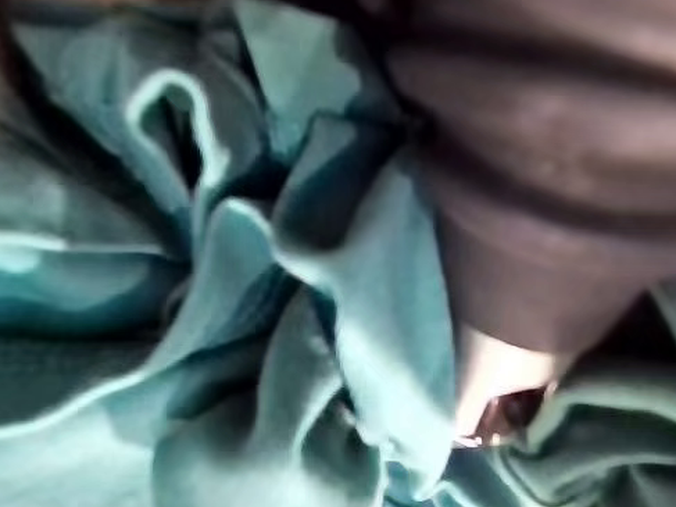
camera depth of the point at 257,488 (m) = 0.07
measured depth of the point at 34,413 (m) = 0.06
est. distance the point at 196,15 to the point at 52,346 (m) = 0.06
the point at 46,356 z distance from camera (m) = 0.07
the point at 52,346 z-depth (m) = 0.07
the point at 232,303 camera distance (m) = 0.07
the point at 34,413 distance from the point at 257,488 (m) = 0.04
